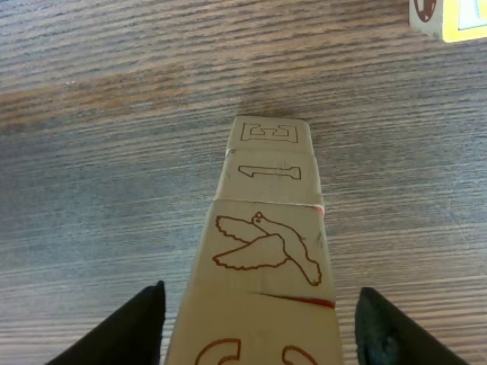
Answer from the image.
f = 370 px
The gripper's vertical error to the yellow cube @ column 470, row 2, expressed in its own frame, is 72 millimeters up.
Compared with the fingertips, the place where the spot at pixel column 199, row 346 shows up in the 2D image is lower.
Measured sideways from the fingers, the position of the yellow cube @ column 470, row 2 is 57 millimeters right.
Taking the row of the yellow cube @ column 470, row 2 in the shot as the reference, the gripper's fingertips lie below it.
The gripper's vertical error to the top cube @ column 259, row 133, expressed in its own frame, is 28 millimeters up.
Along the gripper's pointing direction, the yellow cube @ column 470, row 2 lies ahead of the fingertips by 36 millimeters.
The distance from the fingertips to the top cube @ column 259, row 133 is 63 millimeters.
